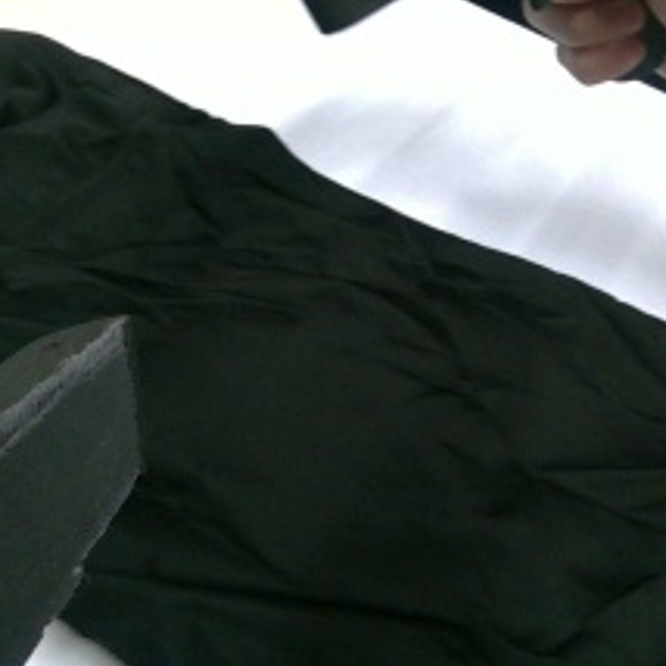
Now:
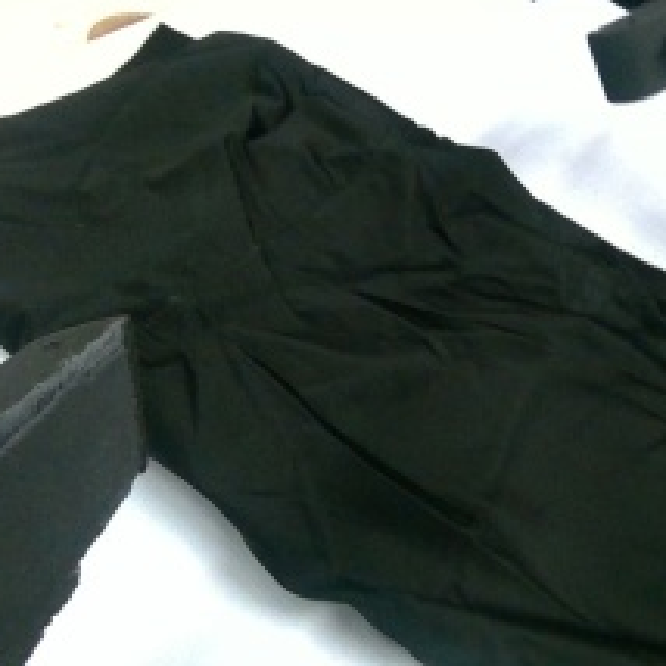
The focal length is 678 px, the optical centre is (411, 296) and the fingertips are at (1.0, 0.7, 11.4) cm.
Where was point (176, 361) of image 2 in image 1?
out of view
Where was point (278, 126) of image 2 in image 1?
[37, 115]
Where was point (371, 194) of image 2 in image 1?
[127, 175]
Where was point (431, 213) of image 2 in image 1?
[187, 189]
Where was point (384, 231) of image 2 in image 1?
[136, 210]
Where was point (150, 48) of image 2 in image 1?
out of view
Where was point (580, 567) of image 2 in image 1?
[299, 532]
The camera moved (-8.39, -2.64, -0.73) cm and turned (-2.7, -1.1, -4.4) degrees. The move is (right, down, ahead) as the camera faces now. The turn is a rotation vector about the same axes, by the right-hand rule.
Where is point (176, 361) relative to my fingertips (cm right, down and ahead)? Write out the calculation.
Match in image 1: out of view, so can't triangulate
Depth by eye ≈ 20.1 cm
Right of the camera = (x - centre x) × depth / focal length = (176 - 411) × 20.1 / 678 = -7.0 cm
Down from the camera = (y - centre y) × depth / focal length = (361 - 296) × 20.1 / 678 = 1.9 cm
From the fingertips = (right, down, depth) - fingertips = (-7.0, 1.9, 20.1) - (1.0, 0.7, 11.4) = (-8.0, 1.2, 8.7) cm
Between the fingers? no
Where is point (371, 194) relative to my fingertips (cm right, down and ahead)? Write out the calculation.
Match in image 1: (127, 175)
Lens distortion: small
Without the rotation = (127, 175) rotated by (2.7, 1.1, 4.4) degrees = (151, 122)
Disparity in x = 151 - 371 = -220 px
Pixels from centre = 151 - 411 = -260 px
Depth = (focal length × move right - pixels from centre × move ahead) / disparity = (678 × (-8.39) - (-260) × (-0.73)) / (-220) = (-5688.42 - 189.8) / (-220) = -5878.22 / (-220) = 26.7 cm
Right of the camera = (x - centre x) × depth / focal length = (371 - 411) × 26.7 / 678 = -1.6 cm
Down from the camera = (y - centre y) × depth / focal length = (194 - 296) × 26.7 / 678 = -4.0 cm
From the fingertips = (right, down, depth) - fingertips = (-1.6, -4.0, 26.7) - (1.0, 0.7, 11.4) = (-2.6, -4.7, 15.3) cm
Between the fingers? no
